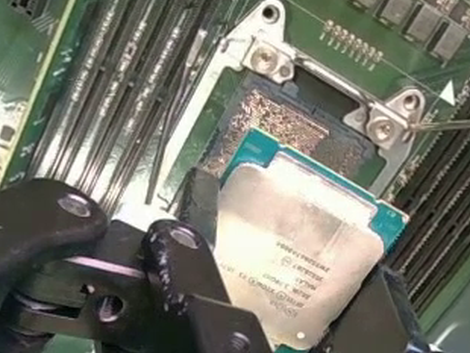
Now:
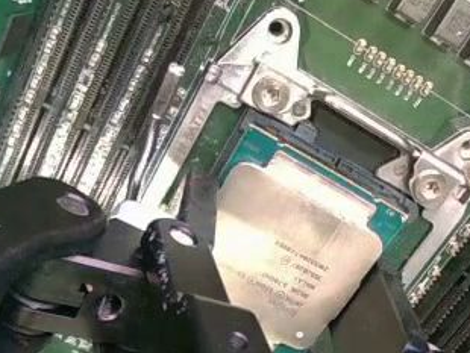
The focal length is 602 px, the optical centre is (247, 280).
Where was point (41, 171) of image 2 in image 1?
[95, 118]
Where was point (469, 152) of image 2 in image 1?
[411, 104]
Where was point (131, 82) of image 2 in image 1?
[163, 52]
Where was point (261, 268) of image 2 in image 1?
moved
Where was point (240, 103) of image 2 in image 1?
[242, 67]
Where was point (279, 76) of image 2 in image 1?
[270, 47]
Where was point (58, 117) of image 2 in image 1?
[109, 77]
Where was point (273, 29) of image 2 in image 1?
[266, 13]
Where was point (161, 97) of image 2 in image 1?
[185, 63]
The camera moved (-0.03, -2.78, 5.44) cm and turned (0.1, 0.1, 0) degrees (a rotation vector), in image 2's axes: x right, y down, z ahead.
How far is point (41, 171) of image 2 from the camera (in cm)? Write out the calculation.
Match in image 1: (95, 118)
Lens distortion: small
With the camera's turn undone = (95, 118) rotated by (-0.1, -0.1, 0) degrees = (94, 119)
Parallax in x = 94 - 41 = 53 px
Pixels from centre = 94 - 247 = -153 px
Depth = (focal length * move right - pixels from centre * move ahead) / parallax = (602 * (-0.03) - (-153) * 5.44) / 53 = (-18.06 - (-832.32)) / 53 = 814.26 / 53 = 15.4 cm
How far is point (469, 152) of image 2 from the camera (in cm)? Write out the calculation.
Match in image 1: (411, 104)
Lens distortion: small
With the camera's turn undone = (411, 104) rotated by (-0.1, -0.1, 0) degrees = (410, 105)
Parallax in x = 410 - 469 = -59 px
Pixels from centre = 410 - 247 = 163 px
Depth = (focal length * move right - pixels from centre * move ahead) / parallax = (602 * (-0.03) - 163 * 5.44) / (-59) = (-18.06 - 886.72) / (-59) = -904.78 / (-59) = 15.3 cm
